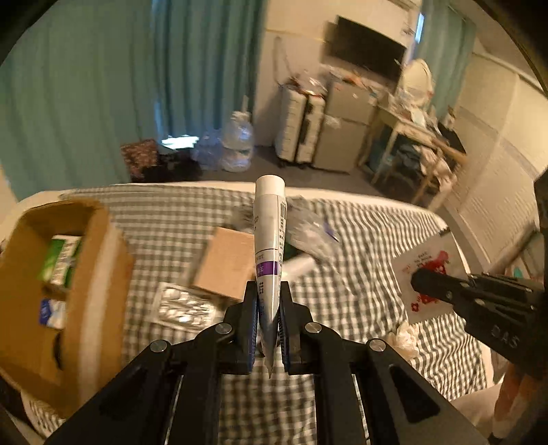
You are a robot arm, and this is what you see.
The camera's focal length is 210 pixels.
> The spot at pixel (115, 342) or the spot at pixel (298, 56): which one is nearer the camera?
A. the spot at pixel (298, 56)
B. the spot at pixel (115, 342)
B.
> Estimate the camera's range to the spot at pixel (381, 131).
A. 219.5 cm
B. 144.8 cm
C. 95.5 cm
B.
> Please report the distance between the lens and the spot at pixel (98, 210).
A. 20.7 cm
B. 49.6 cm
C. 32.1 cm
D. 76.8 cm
A.
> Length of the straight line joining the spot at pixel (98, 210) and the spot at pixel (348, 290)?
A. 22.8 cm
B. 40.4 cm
B.
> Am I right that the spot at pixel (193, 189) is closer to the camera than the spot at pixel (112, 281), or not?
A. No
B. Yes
A.
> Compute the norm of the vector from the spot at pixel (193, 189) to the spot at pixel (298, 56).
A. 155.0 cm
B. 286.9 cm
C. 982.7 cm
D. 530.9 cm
A.
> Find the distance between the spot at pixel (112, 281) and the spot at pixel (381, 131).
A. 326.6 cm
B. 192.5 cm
B.
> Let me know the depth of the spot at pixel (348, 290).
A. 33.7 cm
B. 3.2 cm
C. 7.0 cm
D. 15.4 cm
A.
